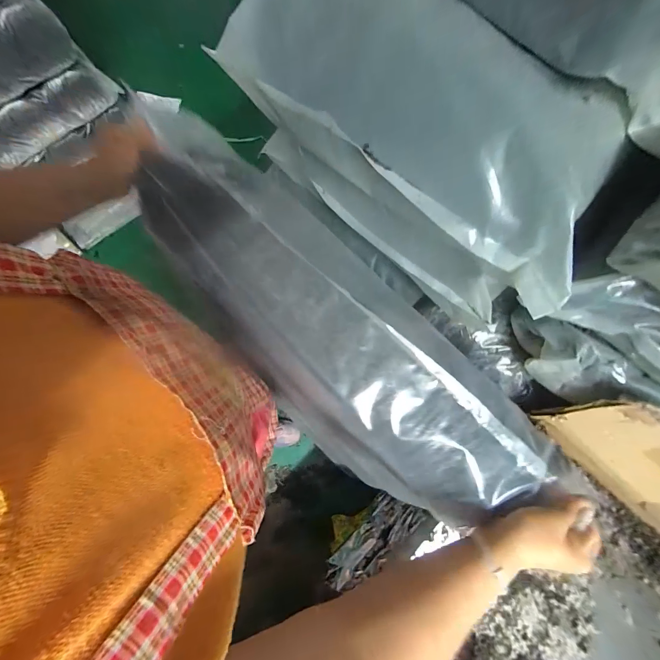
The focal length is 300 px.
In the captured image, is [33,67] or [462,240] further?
[33,67]

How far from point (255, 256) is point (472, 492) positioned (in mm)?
408

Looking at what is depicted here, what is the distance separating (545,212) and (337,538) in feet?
3.75

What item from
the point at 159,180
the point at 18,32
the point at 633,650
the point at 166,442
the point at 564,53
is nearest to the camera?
the point at 166,442

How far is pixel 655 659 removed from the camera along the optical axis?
55.5cm

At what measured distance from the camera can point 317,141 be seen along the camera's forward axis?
51.1 cm

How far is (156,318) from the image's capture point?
0.778ft

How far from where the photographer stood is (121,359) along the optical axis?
19.6cm

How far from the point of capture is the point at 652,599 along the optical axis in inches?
21.87

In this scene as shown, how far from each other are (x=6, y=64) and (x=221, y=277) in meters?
1.29

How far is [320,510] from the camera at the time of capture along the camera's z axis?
113.0cm

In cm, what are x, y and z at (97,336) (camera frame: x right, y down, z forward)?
(-15.0, 0.4, 19.1)

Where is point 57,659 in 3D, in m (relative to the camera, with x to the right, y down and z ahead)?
(-0.101, 0.122, 0.110)

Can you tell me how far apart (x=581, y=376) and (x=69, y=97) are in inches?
73.10

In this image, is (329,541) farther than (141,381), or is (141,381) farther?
(329,541)

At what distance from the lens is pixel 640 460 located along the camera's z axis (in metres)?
0.50

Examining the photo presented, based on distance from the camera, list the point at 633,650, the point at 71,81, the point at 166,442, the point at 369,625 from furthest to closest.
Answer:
the point at 71,81, the point at 633,650, the point at 369,625, the point at 166,442

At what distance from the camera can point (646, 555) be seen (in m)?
0.57

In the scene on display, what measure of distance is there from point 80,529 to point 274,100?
23.05 inches

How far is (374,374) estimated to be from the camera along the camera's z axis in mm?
381

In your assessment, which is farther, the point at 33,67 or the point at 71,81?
the point at 71,81

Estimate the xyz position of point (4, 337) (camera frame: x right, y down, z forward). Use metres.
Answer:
(-0.166, 0.004, 0.152)

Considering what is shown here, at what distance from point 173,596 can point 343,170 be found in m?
0.57
